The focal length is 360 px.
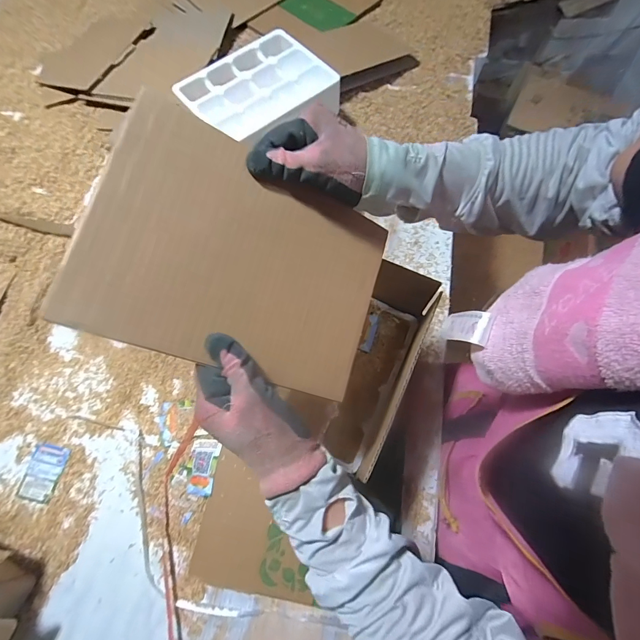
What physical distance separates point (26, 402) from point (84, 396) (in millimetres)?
104

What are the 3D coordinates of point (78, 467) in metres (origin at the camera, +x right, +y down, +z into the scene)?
(-0.396, 0.242, 0.591)

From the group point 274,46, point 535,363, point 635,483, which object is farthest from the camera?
point 274,46

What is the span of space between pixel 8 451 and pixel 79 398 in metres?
0.133

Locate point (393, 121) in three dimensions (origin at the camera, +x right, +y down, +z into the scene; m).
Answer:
(0.148, -0.398, 0.720)

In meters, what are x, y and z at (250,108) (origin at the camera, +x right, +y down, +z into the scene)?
(-0.119, -0.361, 0.615)

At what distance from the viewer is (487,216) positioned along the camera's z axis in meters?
0.349

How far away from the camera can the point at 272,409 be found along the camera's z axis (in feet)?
0.847

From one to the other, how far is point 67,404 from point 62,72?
2.491 ft

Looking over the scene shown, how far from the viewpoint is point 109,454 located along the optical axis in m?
0.598

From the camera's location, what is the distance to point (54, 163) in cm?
72.0

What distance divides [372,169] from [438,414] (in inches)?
17.21

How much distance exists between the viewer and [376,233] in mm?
356

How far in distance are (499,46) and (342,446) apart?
178.5 centimetres

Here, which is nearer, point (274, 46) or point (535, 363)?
point (535, 363)

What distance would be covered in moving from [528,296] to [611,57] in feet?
6.119

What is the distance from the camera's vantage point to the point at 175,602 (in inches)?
20.47

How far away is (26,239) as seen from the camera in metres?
0.709

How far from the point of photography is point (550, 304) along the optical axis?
0.237 m

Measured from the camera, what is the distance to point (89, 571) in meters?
0.540

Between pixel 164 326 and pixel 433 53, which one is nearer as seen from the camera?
pixel 164 326

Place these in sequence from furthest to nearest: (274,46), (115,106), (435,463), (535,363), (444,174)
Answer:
(115,106) → (274,46) → (435,463) → (444,174) → (535,363)

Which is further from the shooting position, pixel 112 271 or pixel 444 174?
pixel 444 174
